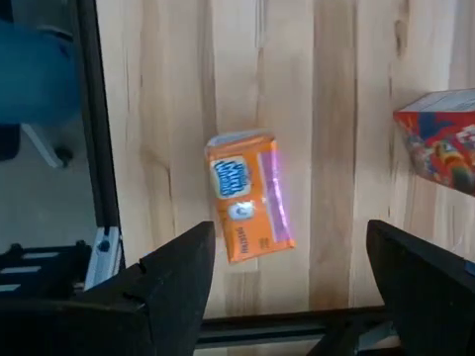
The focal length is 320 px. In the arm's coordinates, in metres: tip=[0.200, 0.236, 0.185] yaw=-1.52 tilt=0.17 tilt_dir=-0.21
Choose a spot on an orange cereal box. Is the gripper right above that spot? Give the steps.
Orange cereal box: at (241, 154)
Where the gripper would land: (277, 184)
Gap right in the picture ≈ -0.019 m
Gap up in the picture ≈ 0.018 m
Picture right, in the arm's axes = (cos(yaw), sin(yaw)) = (cos(-1.52), sin(-1.52)) = (0.051, -0.999)
Picture up, in the arm's axes = (-sin(yaw), cos(yaw)) = (0.999, 0.051)
Move = gap right · picture right + gap up · picture up = -0.019 · (0.051, -0.999) + 0.018 · (0.999, 0.051) = (0.017, 0.020) m
Goal = tip + move = (0.200, 0.236) + (0.017, 0.020) = (0.217, 0.256) m
Length of the move = √(0.017² + 0.020²) = 0.026 m
Lined up (within 0.02 m)? 0.026 ≥ 0.02, so no
